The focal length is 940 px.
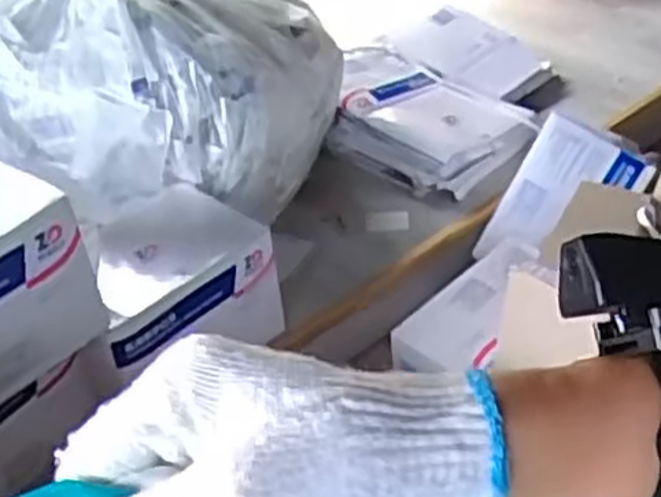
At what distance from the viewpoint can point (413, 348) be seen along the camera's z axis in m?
1.14

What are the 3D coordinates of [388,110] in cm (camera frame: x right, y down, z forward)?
(9.5, -22.1, 151.3)

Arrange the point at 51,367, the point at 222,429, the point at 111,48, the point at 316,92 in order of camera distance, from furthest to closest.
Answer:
the point at 316,92 → the point at 111,48 → the point at 51,367 → the point at 222,429

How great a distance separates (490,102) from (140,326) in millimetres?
781

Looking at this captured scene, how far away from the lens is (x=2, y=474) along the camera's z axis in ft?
3.52

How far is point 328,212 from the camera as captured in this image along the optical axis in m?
1.44

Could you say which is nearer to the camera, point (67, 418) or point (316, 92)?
point (67, 418)

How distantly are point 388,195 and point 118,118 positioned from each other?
446 millimetres

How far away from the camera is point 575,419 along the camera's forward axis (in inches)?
12.43

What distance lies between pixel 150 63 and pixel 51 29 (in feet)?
0.47

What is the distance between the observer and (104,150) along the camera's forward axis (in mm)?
1206

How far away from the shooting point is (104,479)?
305 millimetres

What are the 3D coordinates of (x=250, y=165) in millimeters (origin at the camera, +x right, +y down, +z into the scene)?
(-104, -109, 1249)

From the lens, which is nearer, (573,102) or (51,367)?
(51,367)

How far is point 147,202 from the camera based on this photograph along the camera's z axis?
1239 millimetres

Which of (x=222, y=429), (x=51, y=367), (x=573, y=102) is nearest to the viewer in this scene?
(x=222, y=429)

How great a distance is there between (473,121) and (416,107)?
97 mm

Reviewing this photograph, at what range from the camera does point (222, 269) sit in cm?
113.1

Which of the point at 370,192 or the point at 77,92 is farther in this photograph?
the point at 370,192

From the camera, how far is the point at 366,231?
1420mm

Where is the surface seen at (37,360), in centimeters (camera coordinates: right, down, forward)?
(-30.0, 11.5, 99.4)

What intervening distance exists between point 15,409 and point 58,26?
0.48 metres

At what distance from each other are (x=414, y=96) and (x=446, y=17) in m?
0.27
